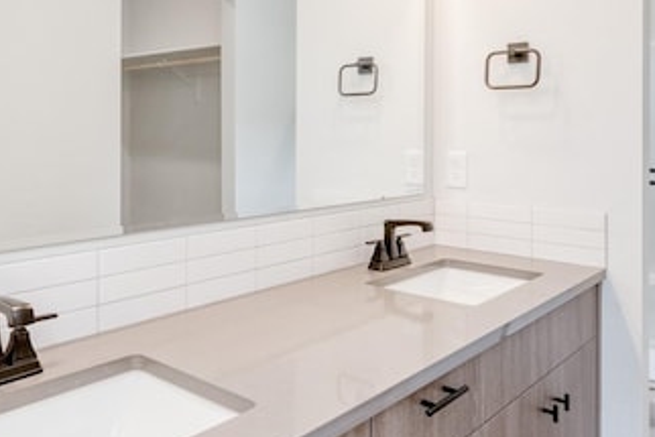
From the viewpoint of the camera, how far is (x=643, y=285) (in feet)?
5.96

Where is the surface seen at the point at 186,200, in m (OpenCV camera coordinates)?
(-0.31, -0.04, 1.37)

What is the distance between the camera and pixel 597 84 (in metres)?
1.79

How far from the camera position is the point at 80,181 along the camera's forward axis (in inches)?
46.2

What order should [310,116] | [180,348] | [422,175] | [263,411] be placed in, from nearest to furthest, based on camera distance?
[263,411] → [180,348] → [310,116] → [422,175]

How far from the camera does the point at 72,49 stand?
3.71 ft

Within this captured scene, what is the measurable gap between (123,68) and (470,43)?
3.97 ft

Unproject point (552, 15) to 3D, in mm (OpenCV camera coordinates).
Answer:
(669, -609, 1835)

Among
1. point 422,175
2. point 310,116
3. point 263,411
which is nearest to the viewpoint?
point 263,411

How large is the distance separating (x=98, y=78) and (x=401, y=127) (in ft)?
3.52

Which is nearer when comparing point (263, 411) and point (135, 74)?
point (263, 411)

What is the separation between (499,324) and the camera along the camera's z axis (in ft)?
4.18

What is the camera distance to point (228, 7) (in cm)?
144

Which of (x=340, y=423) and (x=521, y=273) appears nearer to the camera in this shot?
(x=340, y=423)

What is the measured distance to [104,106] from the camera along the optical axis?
3.92 ft

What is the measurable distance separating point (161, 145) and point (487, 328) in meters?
0.75

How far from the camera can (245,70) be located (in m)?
1.50

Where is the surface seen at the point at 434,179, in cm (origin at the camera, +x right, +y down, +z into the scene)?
(36, -14, 213)

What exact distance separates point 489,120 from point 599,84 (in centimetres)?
34

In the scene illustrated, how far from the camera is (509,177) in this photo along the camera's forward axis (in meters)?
1.98

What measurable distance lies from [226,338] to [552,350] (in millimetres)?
820

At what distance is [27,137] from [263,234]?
598mm

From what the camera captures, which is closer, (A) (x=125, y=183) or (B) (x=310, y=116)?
(A) (x=125, y=183)
